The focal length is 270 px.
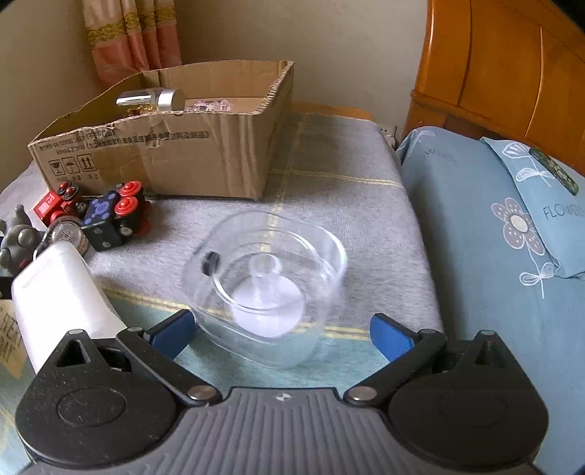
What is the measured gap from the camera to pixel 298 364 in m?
0.14

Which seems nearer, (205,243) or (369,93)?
(205,243)

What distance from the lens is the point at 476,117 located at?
517 millimetres

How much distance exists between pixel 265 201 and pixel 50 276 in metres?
0.17

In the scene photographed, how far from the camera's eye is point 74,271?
120 mm

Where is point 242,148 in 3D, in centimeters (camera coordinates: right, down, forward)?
(-2.9, -7.1, 17.8)

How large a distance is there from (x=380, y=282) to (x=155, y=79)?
0.43m

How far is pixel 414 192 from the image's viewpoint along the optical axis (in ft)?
1.73

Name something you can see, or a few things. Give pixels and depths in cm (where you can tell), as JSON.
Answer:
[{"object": "clear plastic bowl", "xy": [271, 285]}, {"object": "wooden headboard", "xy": [505, 66]}, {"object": "blue flowered pillow", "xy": [512, 227], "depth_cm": 36.3}]

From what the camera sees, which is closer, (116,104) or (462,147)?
(116,104)

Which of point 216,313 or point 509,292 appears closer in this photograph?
point 216,313

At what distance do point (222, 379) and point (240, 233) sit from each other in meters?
0.10

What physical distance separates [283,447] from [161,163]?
0.21 meters

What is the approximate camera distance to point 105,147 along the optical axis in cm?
17.8

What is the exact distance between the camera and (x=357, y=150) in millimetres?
282

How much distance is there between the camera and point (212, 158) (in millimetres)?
185

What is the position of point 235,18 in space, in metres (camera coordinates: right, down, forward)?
(-0.154, -0.742, 0.624)

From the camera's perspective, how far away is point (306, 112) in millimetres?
350
